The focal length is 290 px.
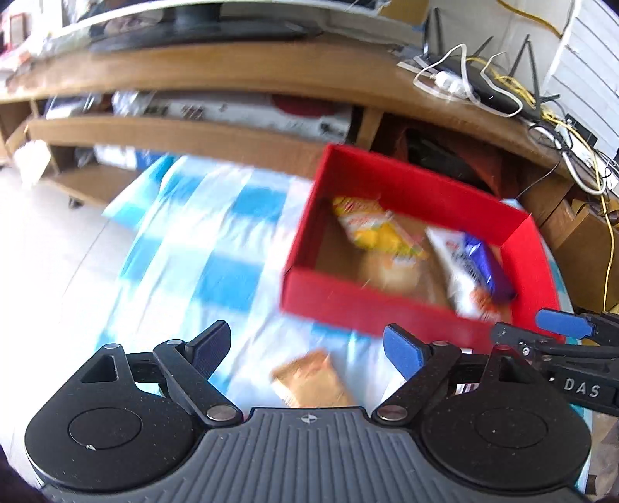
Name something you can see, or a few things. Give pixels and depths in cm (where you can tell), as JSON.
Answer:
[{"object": "cloth", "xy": [201, 248], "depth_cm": 27.2}, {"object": "purple pack", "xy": [488, 267], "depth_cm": 26.8}, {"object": "clear-wrapped bun", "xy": [391, 271]}, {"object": "red box", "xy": [387, 313], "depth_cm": 20.7}, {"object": "yellow mango pack", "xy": [371, 228], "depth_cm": 25.2}, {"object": "white snack pack", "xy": [460, 271], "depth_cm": 27.3}]

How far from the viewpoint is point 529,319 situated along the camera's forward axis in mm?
253

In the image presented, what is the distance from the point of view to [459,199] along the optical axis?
12.22 inches

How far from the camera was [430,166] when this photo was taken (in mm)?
440

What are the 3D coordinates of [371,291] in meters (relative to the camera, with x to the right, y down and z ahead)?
(0.043, 0.021, 0.195)

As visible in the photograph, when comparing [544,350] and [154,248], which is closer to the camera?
[544,350]

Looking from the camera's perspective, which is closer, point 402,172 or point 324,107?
point 402,172

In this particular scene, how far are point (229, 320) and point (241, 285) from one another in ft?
0.118

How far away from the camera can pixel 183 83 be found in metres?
0.262

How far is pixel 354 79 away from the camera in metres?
0.291

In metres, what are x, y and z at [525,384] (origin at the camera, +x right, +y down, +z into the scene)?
(0.067, 0.038, 0.065)

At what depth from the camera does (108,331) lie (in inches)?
8.08

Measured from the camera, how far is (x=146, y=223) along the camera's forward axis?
279mm

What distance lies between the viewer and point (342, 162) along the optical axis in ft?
1.028

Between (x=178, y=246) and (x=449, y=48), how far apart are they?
0.682 metres

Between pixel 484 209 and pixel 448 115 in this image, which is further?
pixel 484 209

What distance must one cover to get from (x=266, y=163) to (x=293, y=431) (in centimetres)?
34.0

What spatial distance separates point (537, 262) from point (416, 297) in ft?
0.577
